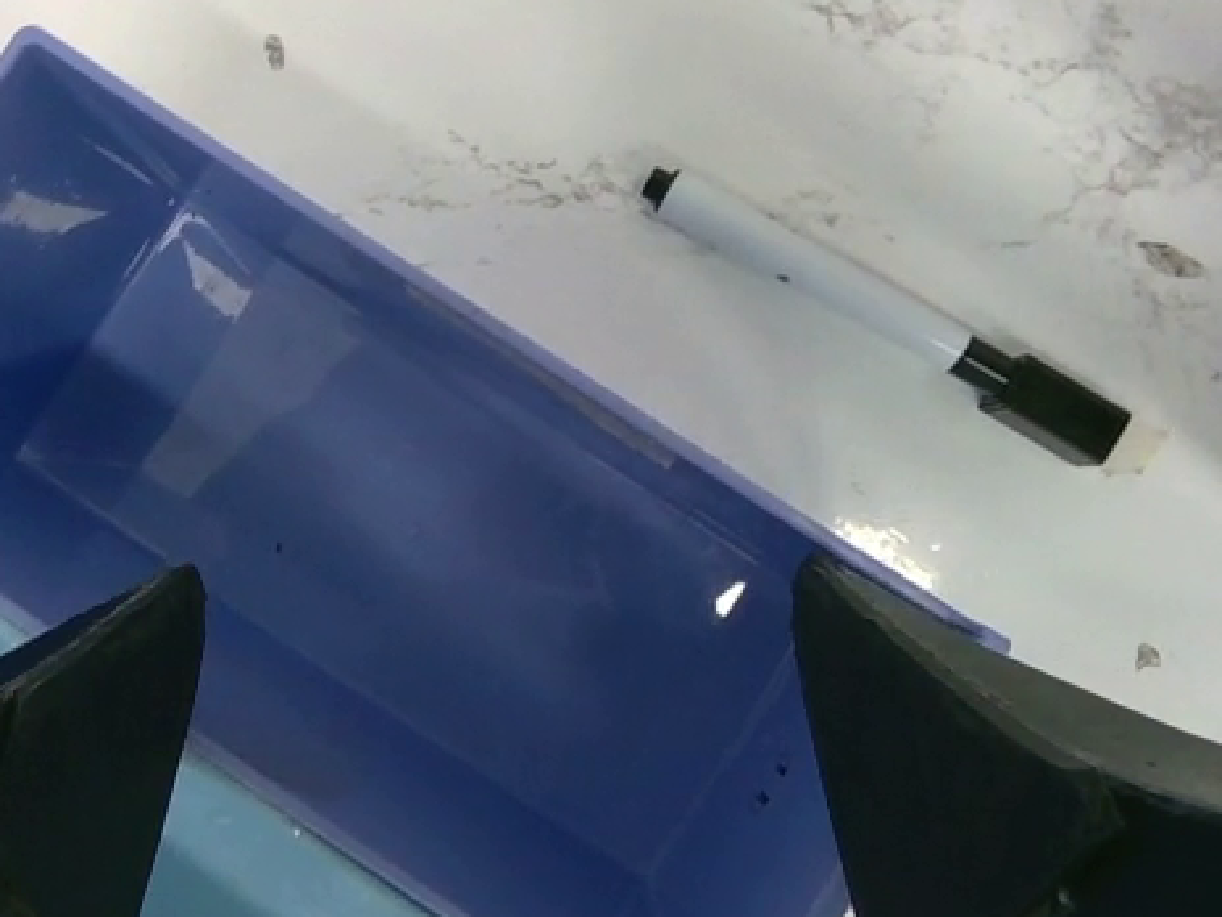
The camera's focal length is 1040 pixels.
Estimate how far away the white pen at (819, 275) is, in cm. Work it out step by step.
True span ≈ 10.6 cm
Endpoints: (648, 176), (1118, 447)
Span in the image = sqrt((1118 - 648)^2 + (447 - 176)^2) = 543 px
Depth = focal length * true span / span in the image = 1040 * 10.6 / 543 = 20.3 cm
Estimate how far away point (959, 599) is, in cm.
21.0
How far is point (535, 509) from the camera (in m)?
0.212
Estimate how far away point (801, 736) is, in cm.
18.8
